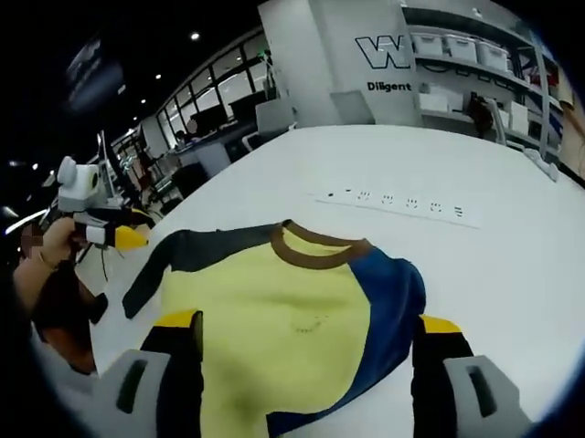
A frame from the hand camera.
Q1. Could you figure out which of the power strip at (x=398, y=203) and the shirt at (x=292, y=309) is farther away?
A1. The power strip is further away.

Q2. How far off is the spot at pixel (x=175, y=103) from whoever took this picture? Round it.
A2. Looks like 362 centimetres.

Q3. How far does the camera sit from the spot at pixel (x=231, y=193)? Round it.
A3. It's roughly 46 centimetres from the lens.

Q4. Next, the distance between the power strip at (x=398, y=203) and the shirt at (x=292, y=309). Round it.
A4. Close to 23 centimetres.

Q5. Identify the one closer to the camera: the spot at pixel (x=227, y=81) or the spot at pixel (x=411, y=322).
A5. The spot at pixel (x=411, y=322) is closest.

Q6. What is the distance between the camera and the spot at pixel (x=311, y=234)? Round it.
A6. It's about 27 centimetres away.

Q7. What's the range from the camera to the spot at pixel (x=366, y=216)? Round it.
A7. Approximately 28 centimetres.

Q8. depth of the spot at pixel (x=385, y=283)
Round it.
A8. Roughly 18 centimetres.

